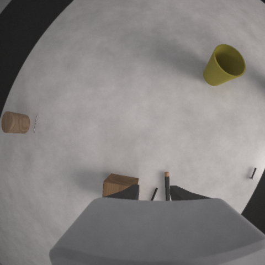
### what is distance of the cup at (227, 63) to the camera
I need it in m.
About 0.234 m.

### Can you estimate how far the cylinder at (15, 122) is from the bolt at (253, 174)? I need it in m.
My estimate is 0.579 m.

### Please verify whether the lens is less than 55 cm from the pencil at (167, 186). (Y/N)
Y

